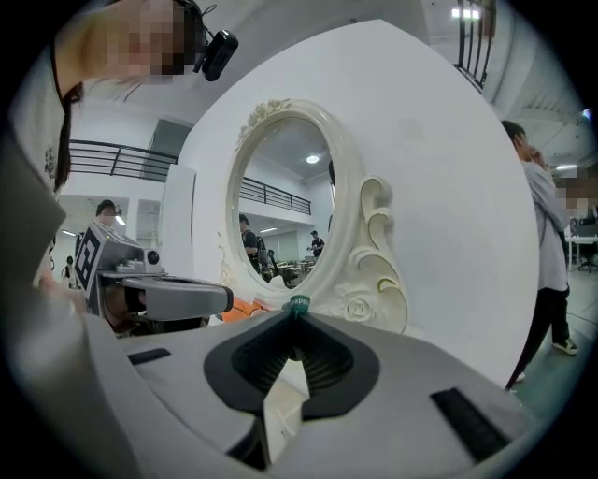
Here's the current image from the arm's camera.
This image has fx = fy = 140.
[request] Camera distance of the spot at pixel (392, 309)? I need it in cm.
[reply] about 19.4 cm
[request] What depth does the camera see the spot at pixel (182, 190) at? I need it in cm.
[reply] about 94.9 cm
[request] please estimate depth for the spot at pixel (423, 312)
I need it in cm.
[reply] about 17.9 cm
